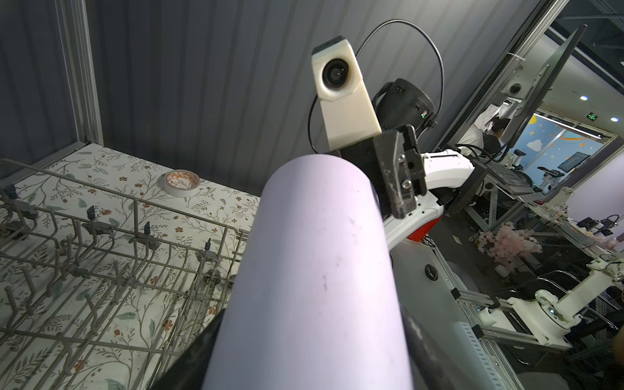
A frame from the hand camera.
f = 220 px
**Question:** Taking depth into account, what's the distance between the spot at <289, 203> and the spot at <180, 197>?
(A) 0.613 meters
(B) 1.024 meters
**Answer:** A

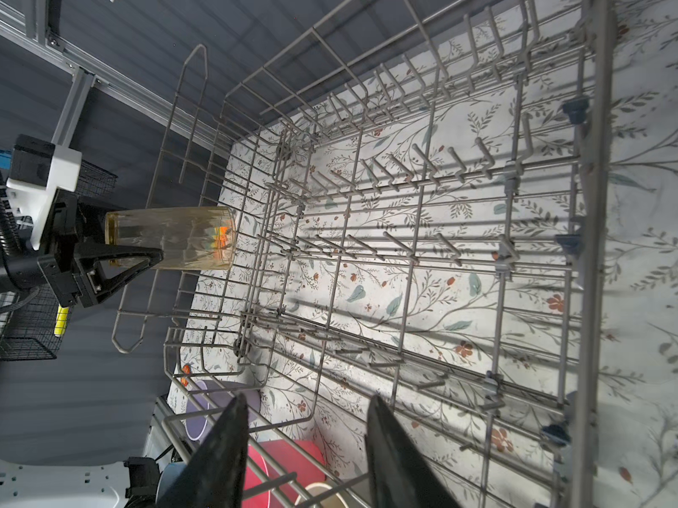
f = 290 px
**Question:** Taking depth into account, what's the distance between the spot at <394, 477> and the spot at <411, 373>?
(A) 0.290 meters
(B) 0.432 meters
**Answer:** A

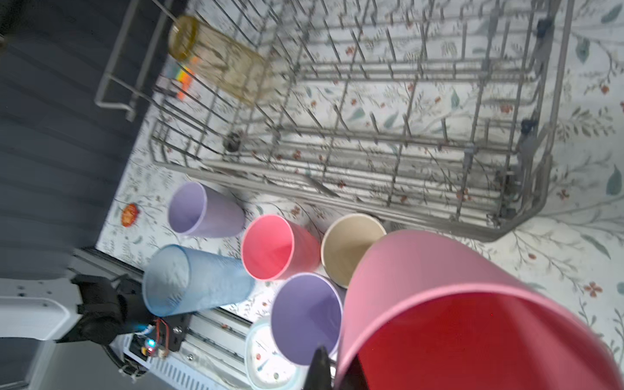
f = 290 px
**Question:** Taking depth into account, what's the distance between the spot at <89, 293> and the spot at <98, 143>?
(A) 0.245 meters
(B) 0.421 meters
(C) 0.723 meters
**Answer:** B

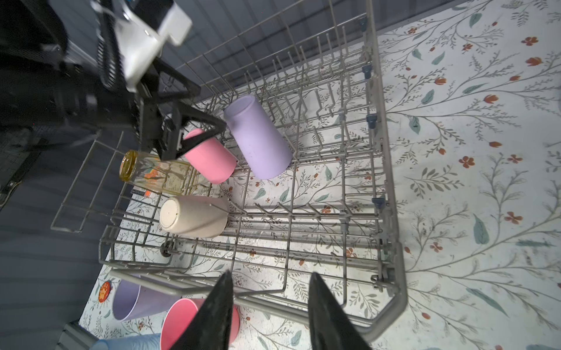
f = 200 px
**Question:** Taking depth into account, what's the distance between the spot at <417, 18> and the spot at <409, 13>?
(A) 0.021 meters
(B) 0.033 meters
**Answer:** B

